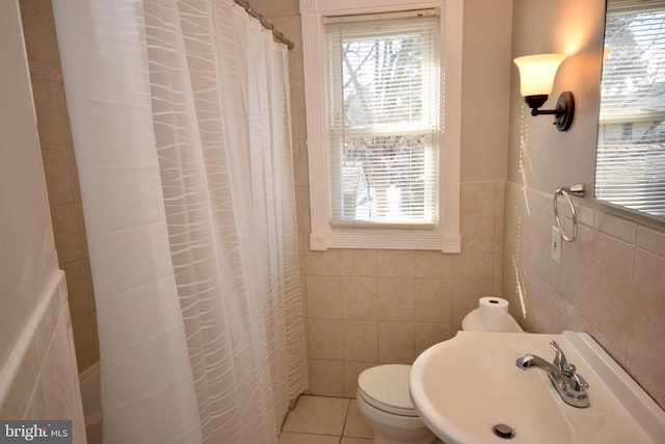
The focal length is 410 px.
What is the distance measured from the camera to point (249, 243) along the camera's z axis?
63.5 inches

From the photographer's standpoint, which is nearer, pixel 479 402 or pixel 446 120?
pixel 479 402

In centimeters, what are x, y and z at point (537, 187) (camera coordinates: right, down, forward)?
(81, -13, 162)

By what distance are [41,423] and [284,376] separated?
180 cm

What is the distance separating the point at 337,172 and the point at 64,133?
131 cm

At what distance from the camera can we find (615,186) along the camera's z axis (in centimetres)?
101

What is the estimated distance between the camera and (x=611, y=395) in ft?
3.27

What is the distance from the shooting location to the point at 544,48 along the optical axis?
153 cm

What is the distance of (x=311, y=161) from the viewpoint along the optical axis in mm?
2254

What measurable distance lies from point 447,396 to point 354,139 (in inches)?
56.8

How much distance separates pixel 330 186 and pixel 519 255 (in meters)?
1.02

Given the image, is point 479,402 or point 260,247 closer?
point 479,402

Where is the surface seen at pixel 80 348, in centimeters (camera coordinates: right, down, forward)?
(-116, 58, 190)

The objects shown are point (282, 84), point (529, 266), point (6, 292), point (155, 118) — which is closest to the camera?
point (6, 292)

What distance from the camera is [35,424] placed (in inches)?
18.7

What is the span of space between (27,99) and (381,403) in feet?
5.51

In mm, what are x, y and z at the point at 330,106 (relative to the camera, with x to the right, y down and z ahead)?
(-8, -622, 2225)

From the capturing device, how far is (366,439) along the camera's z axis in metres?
2.15

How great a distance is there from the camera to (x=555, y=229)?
1416 mm

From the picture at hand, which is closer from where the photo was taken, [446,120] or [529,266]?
[529,266]

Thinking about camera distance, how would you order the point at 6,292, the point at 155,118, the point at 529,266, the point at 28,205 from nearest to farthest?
the point at 6,292
the point at 28,205
the point at 155,118
the point at 529,266

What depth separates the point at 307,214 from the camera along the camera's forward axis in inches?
91.8

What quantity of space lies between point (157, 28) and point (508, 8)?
1.67 m
